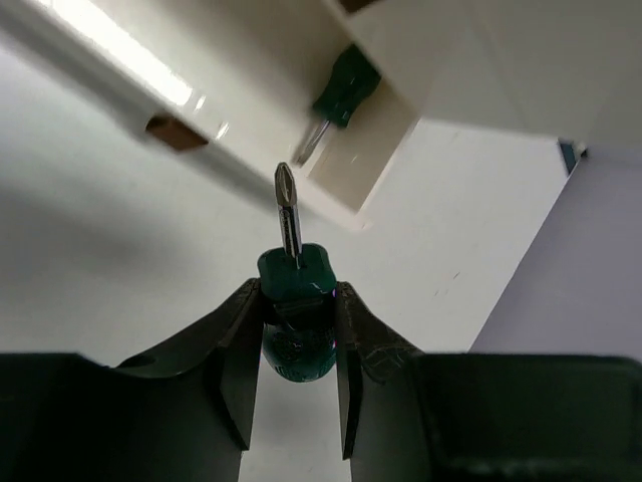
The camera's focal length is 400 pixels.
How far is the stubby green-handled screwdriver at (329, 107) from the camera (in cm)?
28.7
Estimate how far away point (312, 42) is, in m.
0.280
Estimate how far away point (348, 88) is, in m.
0.274
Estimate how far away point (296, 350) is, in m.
0.136
